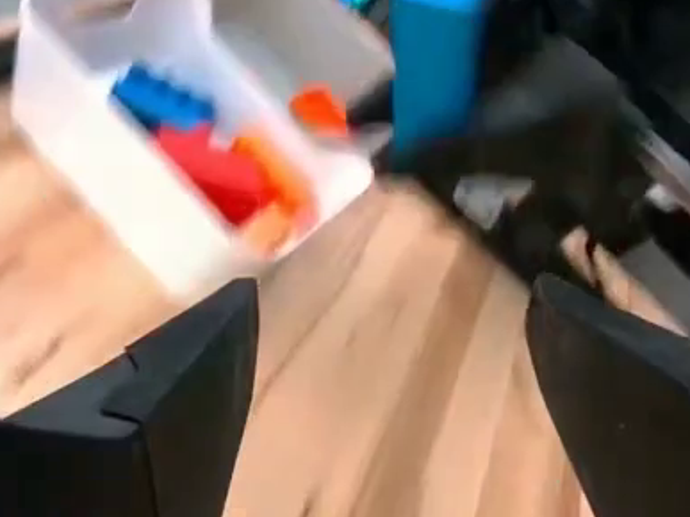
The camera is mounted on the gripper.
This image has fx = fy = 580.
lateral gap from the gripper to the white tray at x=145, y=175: 10.7 cm to the left
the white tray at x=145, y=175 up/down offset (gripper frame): 2.9 cm down
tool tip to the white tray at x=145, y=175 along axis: 18.0 cm
